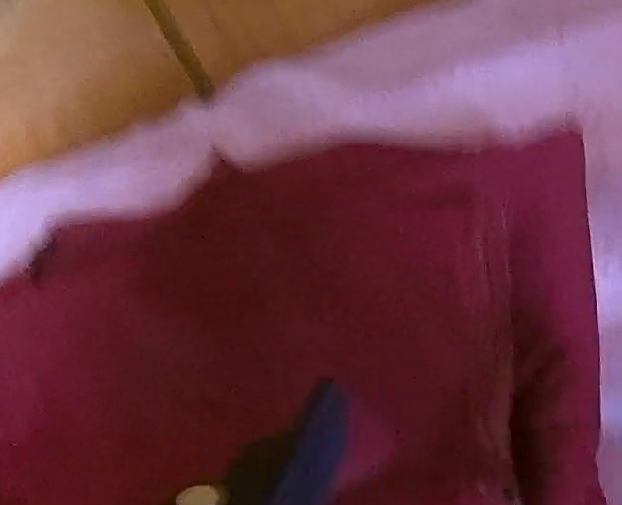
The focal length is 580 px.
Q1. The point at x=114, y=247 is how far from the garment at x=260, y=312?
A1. 11.3 centimeters

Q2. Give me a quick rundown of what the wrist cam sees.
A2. A dark red piece of fabric, likely a garment, is spread over a pale whitish-lavender cloth. A tan wood-like surface with a dark line shows at the top left, and a blurry dark and blue object with a small pale spot pokes in from the bottom. The image is soft and blurry overall.

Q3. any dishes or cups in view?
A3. No, I don't see any dishes or cups.

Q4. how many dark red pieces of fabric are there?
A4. Just one.

